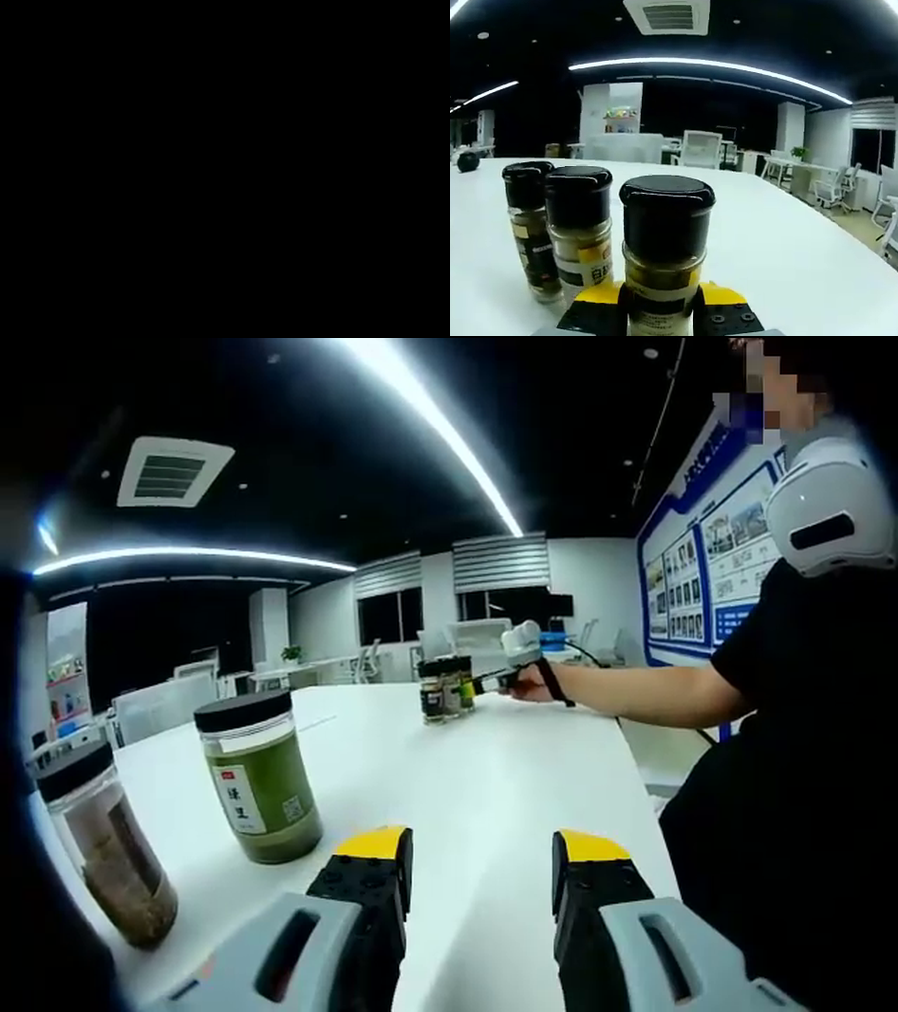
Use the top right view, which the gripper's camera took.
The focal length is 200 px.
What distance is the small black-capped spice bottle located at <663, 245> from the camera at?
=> The depth is 3.0 inches.
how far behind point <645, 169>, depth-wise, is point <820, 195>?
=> Point <820, 195> is 65.5 inches farther back.
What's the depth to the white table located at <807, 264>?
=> The white table located at <807, 264> sits about 8.0 inches away.
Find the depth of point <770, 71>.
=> About 130.6 inches from the camera.
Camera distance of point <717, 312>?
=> It's 2.8 inches away.
